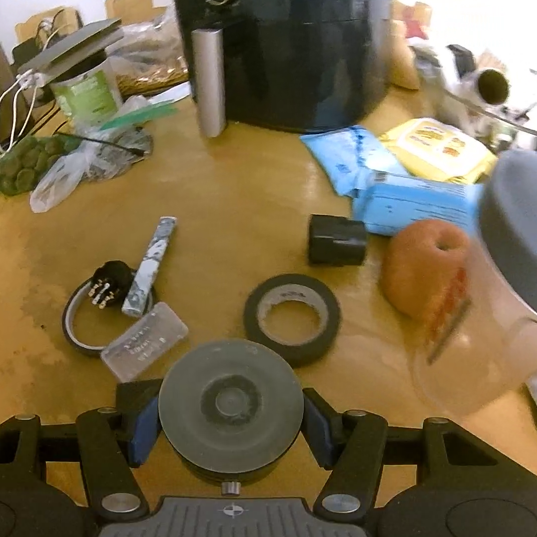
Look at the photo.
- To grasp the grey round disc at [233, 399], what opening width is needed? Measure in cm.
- about 4.8 centimetres
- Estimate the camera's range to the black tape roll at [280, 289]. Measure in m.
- about 0.289 metres
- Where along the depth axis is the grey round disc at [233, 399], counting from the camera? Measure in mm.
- about 124 millimetres
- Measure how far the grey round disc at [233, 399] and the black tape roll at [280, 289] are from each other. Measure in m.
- about 0.176 metres
